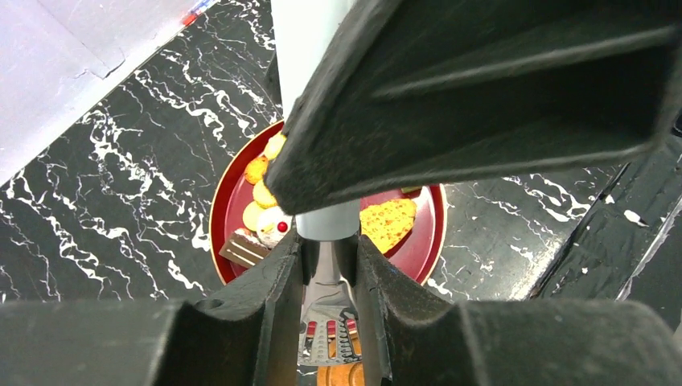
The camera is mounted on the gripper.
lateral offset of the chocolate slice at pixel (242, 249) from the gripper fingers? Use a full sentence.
The TCP must translate sideways to align with the chocolate slice at pixel (242, 249), by 4.3 in to the left.
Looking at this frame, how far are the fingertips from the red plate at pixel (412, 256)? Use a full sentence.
The red plate at pixel (412, 256) lies roughly 11.5 in from the fingertips.
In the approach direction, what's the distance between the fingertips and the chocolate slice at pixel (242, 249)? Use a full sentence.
The along-axis distance from the fingertips to the chocolate slice at pixel (242, 249) works out to 5.4 in.
